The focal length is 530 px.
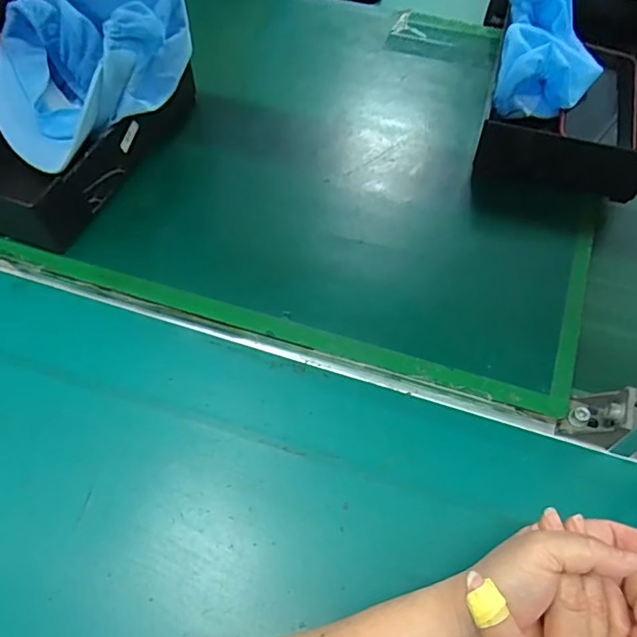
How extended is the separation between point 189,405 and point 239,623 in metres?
0.172

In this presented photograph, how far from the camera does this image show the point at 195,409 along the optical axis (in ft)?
1.401

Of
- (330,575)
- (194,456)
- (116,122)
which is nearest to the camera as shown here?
(330,575)

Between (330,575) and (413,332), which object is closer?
(330,575)

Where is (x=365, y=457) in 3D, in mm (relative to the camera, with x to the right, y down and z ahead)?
(36, 108, 397)

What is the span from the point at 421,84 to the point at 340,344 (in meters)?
0.358

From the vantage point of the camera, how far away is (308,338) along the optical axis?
1.452ft

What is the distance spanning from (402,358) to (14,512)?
12.44 inches

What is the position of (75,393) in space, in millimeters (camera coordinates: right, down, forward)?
(-200, 64, 444)

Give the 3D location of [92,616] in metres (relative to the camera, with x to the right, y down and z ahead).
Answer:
(-0.152, 0.201, 0.339)

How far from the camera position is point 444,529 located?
0.370 m

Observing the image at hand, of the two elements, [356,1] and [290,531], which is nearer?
[290,531]

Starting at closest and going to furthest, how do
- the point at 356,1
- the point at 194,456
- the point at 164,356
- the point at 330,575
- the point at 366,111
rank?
1. the point at 330,575
2. the point at 194,456
3. the point at 164,356
4. the point at 366,111
5. the point at 356,1

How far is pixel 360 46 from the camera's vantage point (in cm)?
67.9

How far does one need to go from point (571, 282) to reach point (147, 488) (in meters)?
0.395

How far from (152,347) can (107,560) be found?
0.578ft

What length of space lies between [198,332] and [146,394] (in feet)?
0.221

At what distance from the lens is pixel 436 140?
0.587 metres

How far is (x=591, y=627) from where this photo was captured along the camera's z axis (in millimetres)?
272

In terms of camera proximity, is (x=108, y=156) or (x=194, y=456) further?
(x=108, y=156)

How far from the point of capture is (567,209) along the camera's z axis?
518mm

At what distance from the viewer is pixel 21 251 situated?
0.503m

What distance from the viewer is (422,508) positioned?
0.377 m
